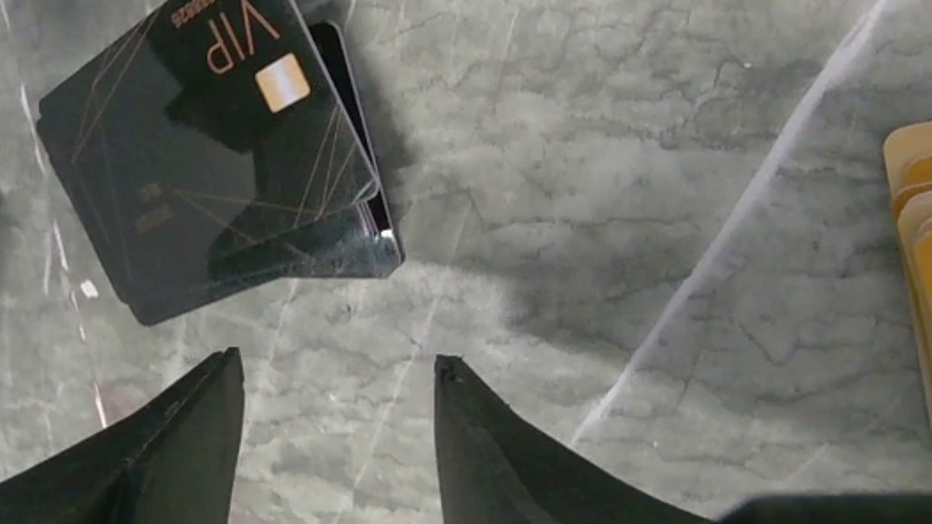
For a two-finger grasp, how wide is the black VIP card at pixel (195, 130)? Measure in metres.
0.054 m
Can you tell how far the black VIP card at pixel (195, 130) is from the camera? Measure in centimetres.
16.9 cm
